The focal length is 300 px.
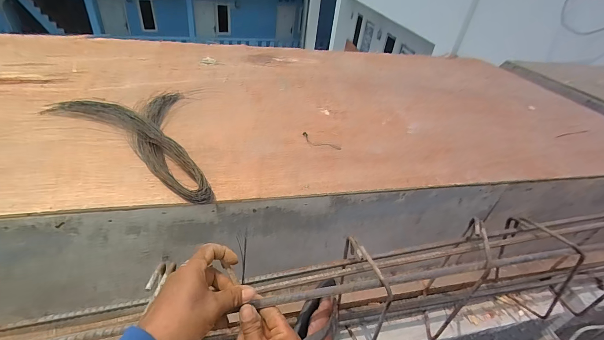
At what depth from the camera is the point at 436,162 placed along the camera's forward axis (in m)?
0.647

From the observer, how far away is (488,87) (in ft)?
3.544

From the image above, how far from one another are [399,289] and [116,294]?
2.127 feet

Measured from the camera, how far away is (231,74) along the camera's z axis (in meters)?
0.929

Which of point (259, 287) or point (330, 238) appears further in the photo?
point (330, 238)

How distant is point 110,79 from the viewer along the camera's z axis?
80.9 cm

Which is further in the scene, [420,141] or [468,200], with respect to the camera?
[420,141]

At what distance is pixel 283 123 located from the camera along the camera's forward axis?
71.1 centimetres

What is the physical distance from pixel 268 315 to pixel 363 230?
304 millimetres

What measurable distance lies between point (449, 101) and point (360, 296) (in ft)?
2.000

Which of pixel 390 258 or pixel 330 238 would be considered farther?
pixel 330 238

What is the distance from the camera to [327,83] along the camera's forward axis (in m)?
0.969

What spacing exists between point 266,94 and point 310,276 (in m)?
0.520

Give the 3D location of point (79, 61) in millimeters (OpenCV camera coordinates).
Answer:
(-657, -319, 874)

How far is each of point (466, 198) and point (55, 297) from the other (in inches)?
32.85

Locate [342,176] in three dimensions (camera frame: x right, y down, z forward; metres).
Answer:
(0.079, 0.012, 0.576)

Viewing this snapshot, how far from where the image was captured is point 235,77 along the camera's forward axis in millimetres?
910

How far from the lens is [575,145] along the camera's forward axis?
81.1 cm

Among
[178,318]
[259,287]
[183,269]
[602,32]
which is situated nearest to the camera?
[178,318]

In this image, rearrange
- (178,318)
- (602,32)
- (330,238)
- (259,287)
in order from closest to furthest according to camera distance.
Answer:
(178,318), (259,287), (330,238), (602,32)

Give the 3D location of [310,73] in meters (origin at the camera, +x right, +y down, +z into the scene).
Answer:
(0.030, -0.335, 1.031)

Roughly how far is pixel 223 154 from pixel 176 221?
157mm

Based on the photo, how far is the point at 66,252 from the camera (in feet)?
1.576
